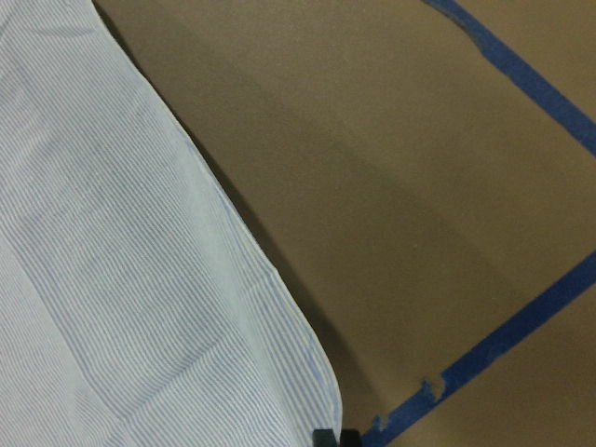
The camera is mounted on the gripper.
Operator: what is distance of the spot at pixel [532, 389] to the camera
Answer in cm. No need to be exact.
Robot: Somewhere near 19 cm.
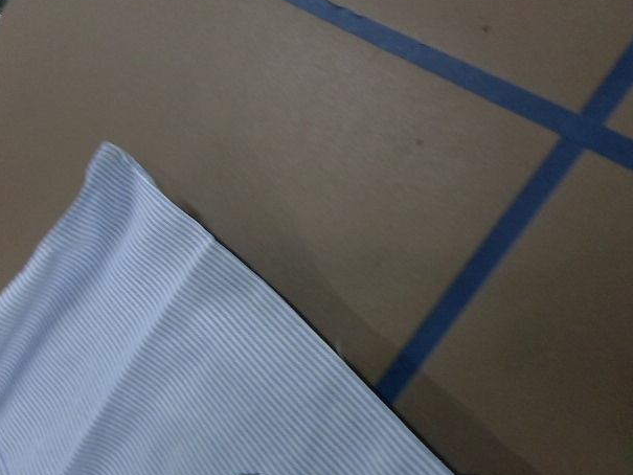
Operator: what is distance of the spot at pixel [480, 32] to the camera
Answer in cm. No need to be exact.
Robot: Somewhere near 21 cm.
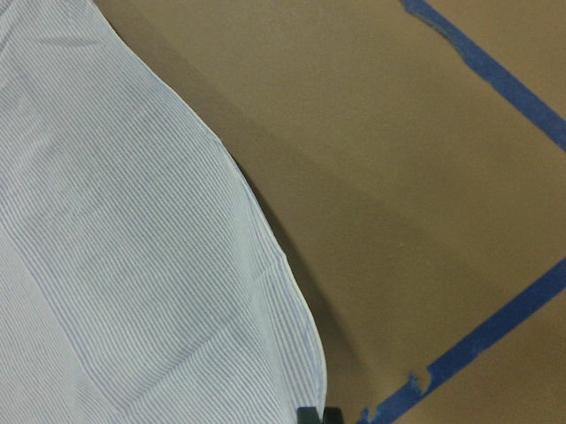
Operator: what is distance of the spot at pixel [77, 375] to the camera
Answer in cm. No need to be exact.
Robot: Somewhere near 25 cm.
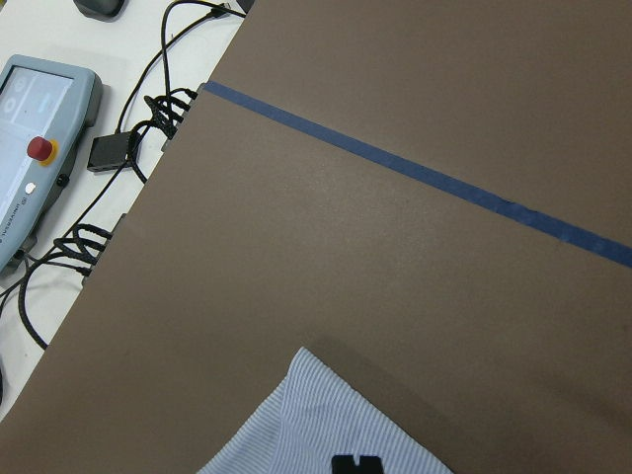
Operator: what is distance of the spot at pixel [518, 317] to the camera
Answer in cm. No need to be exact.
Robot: Somewhere near 25 cm.
